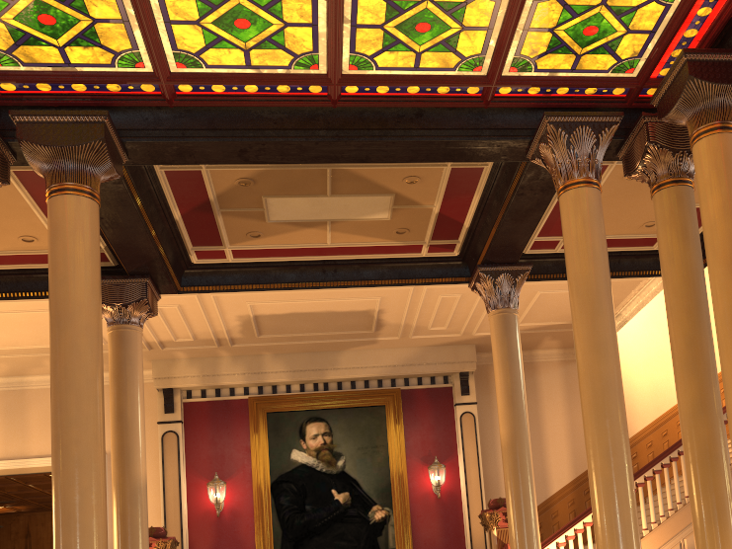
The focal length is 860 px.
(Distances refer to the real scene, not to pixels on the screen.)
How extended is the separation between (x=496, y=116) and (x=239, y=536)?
8850 mm

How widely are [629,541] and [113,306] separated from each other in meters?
6.21

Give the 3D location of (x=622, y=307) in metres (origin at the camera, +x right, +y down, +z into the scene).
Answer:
(4.02, 0.47, 13.35)

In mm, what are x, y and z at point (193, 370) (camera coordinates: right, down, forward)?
(-2763, 1571, 14347)

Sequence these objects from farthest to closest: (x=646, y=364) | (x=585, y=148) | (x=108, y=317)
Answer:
(x=646, y=364) > (x=108, y=317) > (x=585, y=148)

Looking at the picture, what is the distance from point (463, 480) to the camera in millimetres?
14147

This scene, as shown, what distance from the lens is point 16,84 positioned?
282 inches

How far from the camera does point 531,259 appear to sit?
35.4ft

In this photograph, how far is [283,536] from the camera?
45.2 feet

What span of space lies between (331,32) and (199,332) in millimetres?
7380

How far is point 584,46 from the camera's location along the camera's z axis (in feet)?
22.7

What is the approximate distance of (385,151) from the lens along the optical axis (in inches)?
303

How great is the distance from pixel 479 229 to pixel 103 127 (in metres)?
4.31

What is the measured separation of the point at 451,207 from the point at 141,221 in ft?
10.2

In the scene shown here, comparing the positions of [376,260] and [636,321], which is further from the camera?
[636,321]

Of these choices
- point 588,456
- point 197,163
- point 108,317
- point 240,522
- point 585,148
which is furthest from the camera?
point 240,522

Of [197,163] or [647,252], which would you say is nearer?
[197,163]

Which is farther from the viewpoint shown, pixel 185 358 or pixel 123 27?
pixel 185 358

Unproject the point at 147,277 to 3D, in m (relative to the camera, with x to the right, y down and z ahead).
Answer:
(-2.34, 0.08, 9.91)

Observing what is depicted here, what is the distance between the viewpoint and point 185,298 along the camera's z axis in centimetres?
1189

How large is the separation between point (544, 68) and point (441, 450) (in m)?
8.56

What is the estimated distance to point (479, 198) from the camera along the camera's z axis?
9.30 metres

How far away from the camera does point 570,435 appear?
14.8 meters
